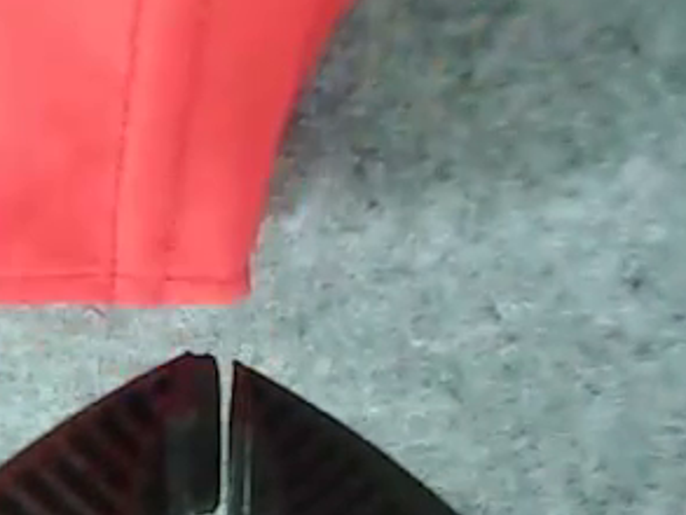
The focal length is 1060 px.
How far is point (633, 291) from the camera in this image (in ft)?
0.509

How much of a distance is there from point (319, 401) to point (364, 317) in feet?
0.061

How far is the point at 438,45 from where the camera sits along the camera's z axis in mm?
132

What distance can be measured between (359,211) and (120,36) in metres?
0.042

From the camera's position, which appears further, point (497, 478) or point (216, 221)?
point (497, 478)

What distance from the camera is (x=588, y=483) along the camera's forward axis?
17.9cm

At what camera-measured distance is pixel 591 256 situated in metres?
0.151

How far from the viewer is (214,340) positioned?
0.530ft

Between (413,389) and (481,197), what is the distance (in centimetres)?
3.7

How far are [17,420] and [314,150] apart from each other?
7.2 cm

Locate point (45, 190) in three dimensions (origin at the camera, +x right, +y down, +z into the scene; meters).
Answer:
(-0.039, -0.009, 0.137)

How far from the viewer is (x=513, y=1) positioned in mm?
129

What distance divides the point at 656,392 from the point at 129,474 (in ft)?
0.293

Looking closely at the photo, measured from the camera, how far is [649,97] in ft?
0.449

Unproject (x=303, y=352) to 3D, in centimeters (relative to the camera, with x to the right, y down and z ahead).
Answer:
(-0.6, 1.4, 16.3)

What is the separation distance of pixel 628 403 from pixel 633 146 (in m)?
0.046

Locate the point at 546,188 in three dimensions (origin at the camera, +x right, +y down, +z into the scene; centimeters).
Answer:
(2.7, -0.9, 14.5)

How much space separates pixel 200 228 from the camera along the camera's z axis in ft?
0.463

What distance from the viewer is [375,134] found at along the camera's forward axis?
0.140m

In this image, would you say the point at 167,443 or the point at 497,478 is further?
the point at 497,478

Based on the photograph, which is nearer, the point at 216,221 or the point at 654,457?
the point at 216,221
